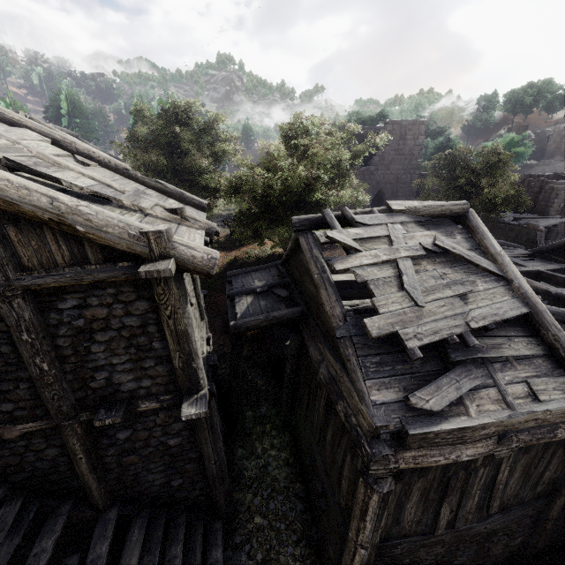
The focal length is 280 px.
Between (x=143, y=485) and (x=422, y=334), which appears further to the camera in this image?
(x=143, y=485)

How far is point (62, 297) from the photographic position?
484cm

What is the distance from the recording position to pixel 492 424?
5.12 m

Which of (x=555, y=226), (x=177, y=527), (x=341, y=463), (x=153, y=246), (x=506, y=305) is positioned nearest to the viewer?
(x=153, y=246)

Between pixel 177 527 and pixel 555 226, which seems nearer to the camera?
pixel 177 527

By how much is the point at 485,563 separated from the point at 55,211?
1201 centimetres

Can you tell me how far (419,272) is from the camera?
258 inches

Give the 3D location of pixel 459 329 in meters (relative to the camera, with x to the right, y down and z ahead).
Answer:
(3.59, 0.96, 5.73)

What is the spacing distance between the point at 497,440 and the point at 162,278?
22.2ft

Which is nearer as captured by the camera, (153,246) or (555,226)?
(153,246)

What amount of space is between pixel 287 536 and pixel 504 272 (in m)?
9.03

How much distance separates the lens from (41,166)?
18.6ft

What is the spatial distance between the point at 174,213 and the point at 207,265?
2.69m

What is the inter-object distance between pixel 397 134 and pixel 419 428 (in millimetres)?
27209

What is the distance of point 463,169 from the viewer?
779 inches

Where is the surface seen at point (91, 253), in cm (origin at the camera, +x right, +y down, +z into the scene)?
(-320, -48, 473)

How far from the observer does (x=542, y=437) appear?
5379 mm

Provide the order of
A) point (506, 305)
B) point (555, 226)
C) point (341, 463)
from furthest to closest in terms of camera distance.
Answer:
point (555, 226) → point (506, 305) → point (341, 463)

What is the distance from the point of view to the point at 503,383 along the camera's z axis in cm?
562

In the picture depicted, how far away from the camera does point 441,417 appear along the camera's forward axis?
5.14 m

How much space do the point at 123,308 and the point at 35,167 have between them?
3.28m

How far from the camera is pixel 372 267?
626 centimetres

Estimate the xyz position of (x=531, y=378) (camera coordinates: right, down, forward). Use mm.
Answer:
(5089, 1962, 5785)
